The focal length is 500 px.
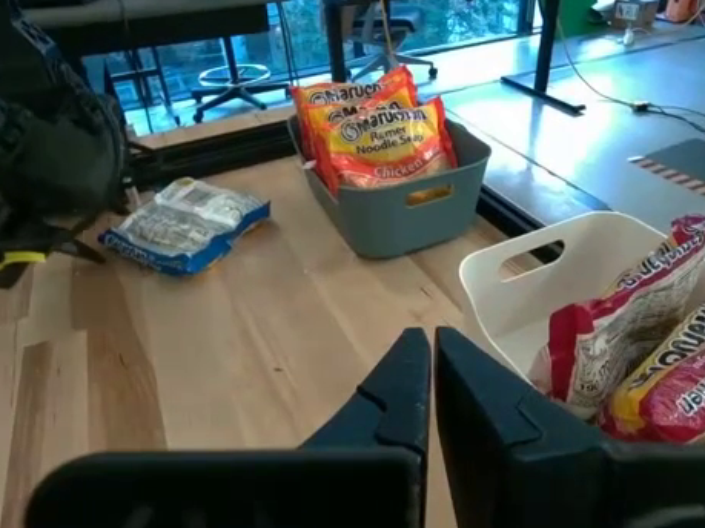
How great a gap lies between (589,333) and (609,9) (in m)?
5.08

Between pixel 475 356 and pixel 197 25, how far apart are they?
852mm

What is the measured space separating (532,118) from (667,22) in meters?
2.79

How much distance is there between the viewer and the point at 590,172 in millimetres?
2264

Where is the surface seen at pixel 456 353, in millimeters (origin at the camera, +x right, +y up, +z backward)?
(19, -16, -88)

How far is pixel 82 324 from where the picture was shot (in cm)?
41.2

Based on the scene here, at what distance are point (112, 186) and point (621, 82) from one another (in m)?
3.67

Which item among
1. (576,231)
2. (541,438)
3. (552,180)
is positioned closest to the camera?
(541,438)

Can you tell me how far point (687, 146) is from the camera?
2.40m

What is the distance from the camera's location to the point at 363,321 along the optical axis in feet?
1.27

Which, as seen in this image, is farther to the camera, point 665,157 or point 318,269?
point 665,157

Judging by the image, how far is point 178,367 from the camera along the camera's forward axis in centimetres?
36.4

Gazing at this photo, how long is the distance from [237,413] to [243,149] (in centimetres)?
39.6

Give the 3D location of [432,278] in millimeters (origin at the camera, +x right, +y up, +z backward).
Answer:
(69, -12, -420)

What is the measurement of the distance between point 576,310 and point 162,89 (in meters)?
3.57

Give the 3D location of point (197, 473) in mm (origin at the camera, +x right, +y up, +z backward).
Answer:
(-11, -15, -36)

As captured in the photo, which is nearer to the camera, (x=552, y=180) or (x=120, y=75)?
(x=552, y=180)

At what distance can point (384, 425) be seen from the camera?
0.208 ft

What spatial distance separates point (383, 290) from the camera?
0.41 meters

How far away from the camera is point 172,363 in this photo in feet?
1.21

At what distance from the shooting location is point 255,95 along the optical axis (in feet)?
10.71

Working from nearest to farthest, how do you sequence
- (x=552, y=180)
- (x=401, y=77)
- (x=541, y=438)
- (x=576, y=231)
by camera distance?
(x=541, y=438) → (x=576, y=231) → (x=401, y=77) → (x=552, y=180)

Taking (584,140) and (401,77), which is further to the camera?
(584,140)
